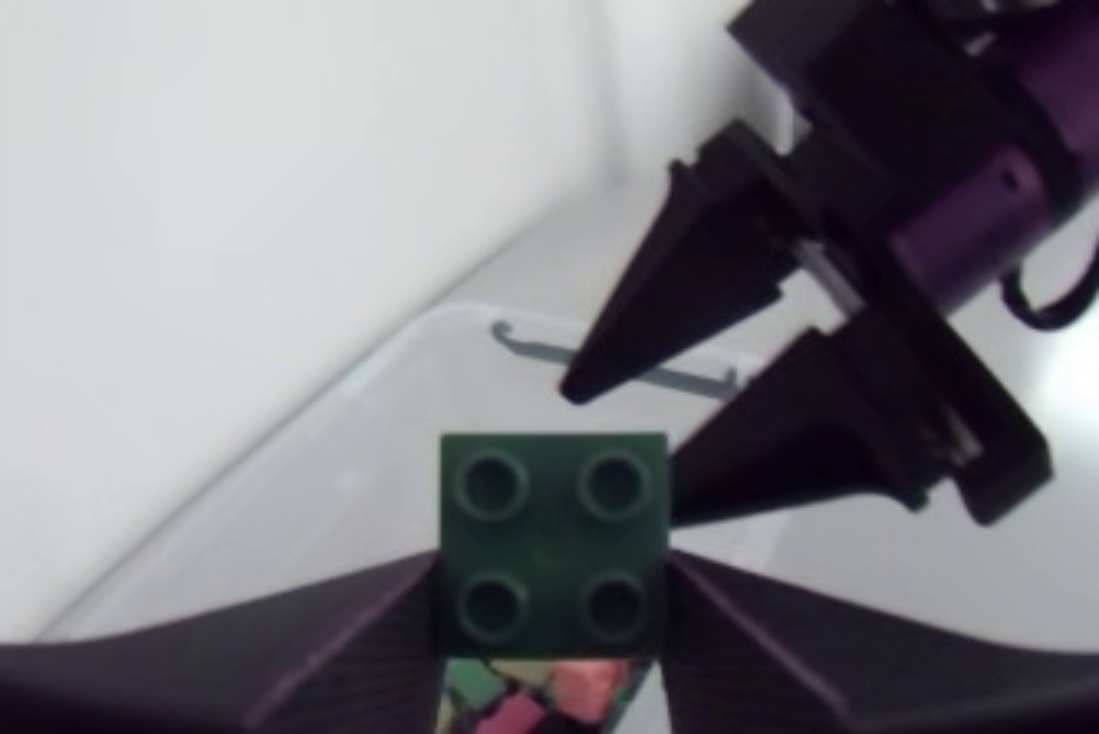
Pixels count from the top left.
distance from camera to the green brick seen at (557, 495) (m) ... 0.098
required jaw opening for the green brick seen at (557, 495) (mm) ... 30
